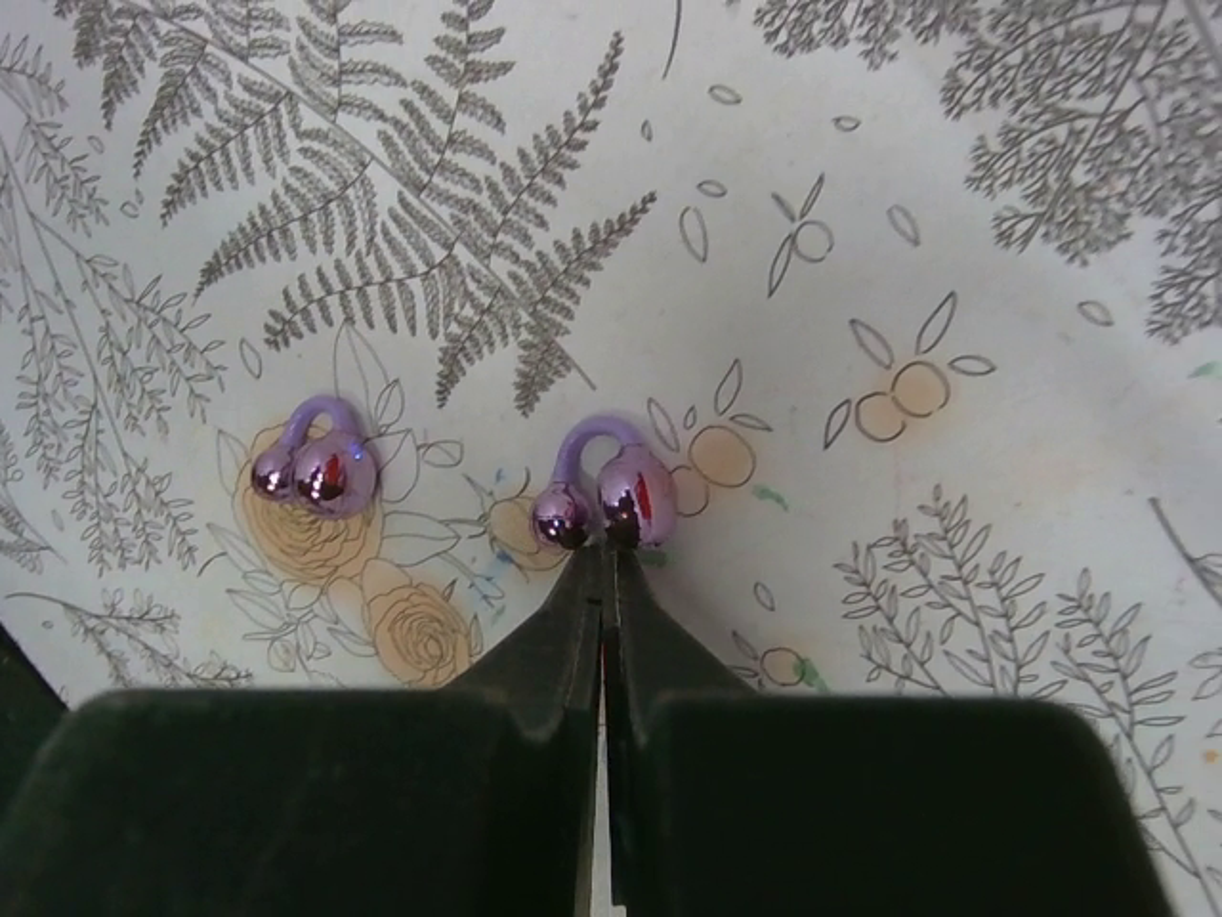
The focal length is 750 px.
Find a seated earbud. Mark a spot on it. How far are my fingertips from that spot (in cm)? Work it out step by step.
Where the fingertips would meet: at (604, 563), depth ≈ 14.9 cm
Seated earbud: at (329, 472), depth ≈ 15.5 cm
Forward = object depth − fingertip depth = 15.5 − 14.9 = 0.6 cm
Right of the fingertips ≈ -5.7 cm
Down from the fingertips ≈ -1.8 cm
Straight-line distance = √(forward² + right² + down²) = √(0.6² + (-5.7)² + (-1.8)²) = 6.0 cm
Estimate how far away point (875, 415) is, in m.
0.132
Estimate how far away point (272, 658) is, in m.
0.188
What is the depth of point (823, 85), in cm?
12.4
